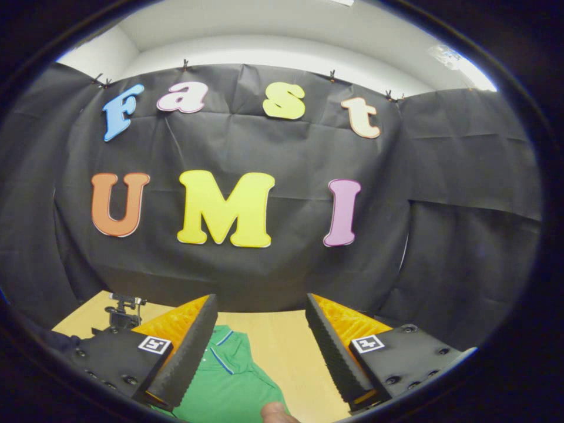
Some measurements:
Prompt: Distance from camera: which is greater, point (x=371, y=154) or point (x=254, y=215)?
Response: Point (x=371, y=154)

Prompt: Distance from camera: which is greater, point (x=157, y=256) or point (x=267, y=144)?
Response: Point (x=267, y=144)

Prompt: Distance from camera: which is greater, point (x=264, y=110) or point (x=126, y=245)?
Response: Point (x=264, y=110)

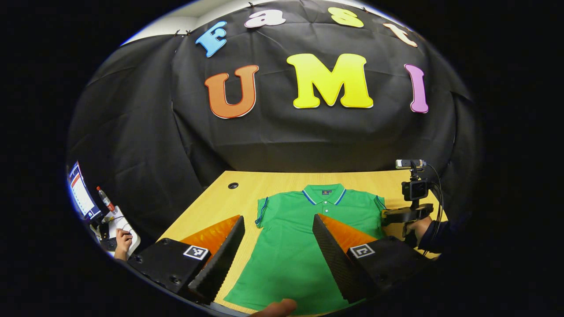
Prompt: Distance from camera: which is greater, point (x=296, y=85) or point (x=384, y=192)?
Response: Point (x=296, y=85)

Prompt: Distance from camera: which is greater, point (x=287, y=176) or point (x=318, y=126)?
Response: Point (x=287, y=176)

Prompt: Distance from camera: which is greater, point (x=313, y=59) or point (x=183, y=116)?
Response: Point (x=183, y=116)

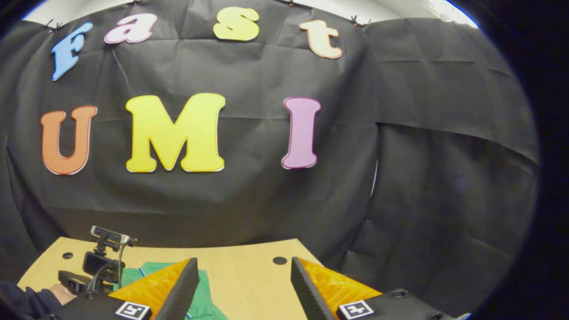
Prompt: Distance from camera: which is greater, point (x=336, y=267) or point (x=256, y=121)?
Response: Point (x=336, y=267)

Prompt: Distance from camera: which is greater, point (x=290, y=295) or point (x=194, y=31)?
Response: Point (x=194, y=31)

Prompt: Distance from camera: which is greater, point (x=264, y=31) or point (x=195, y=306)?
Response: Point (x=264, y=31)

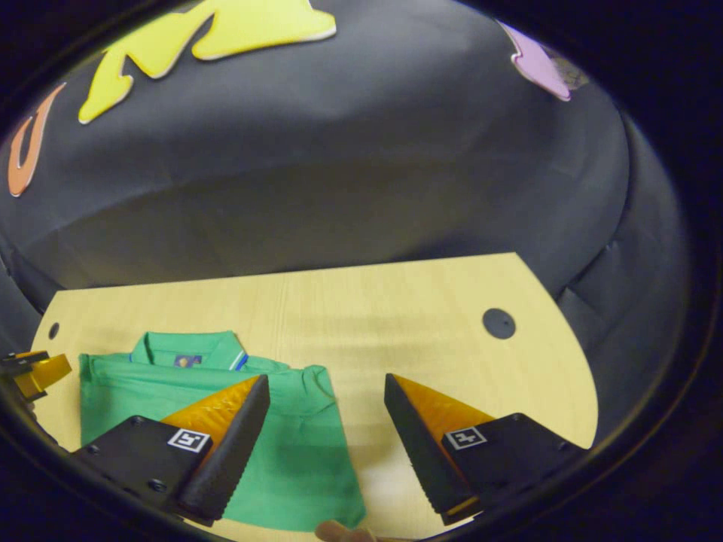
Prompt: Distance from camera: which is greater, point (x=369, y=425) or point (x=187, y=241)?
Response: Point (x=187, y=241)

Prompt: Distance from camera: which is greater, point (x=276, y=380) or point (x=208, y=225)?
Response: Point (x=208, y=225)

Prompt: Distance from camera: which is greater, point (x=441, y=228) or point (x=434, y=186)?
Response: Point (x=441, y=228)

